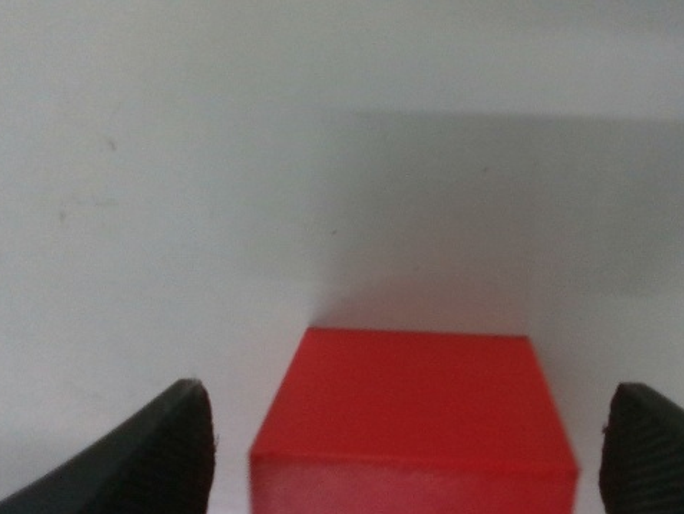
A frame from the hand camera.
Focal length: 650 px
[request] From this vantage point, how far off is point 75,491?
[reply] 3.1 inches.
[request] What's nearer the camera in this picture, the red cube at 413,421 or point 463,194?
[reply] The red cube at 413,421.
[request] What's the depth of point 666,36 in this frame?
[reply] 5.1 inches.
[request] If I'm looking through this camera, how far away is point 419,184?
[reply] 5.6 inches.
[request] Point 541,289 and the red cube at 413,421: distance?
[reply] 1.9 inches.
[request] Please compute the straight-line distance between point 463,194 and point 75,491.
[reply] 3.8 inches.
[request] Give me the range from the camera to point 631,29.
[reply] 5.1 inches.
[request] distance from point 419,184 to point 666,36?
[reply] 2.3 inches.
